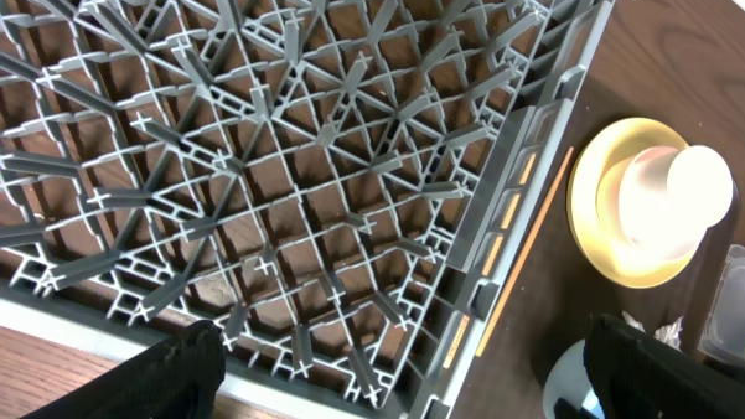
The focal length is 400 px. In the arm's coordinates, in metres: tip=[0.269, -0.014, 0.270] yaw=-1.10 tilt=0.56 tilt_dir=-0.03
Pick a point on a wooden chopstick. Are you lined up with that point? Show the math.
Wooden chopstick: pixel (563, 166)
Spot straight below the gripper: (308, 242)
Error right in the image ≈ 0.264 m
Error up in the image ≈ 0.078 m
Image right, in the arm's axes = (cos(yaw), sin(yaw)) = (cos(-1.10), sin(-1.10)) = (0.454, -0.891)
Image up, in the arm's axes = (-sin(yaw), cos(yaw)) = (0.891, 0.454)
Move = error right × image right + error up × image up = 0.264 × (0.454, -0.891) + 0.078 × (0.891, 0.454) = (0.189, -0.200) m
Goal = tip + move = (0.269, -0.014) + (0.189, -0.200) = (0.458, -0.214) m
Length of the move = √(0.189² + (-0.200)²) = 0.275 m
Lined up (within 0.02 m)? 0.275 ≥ 0.02, so no
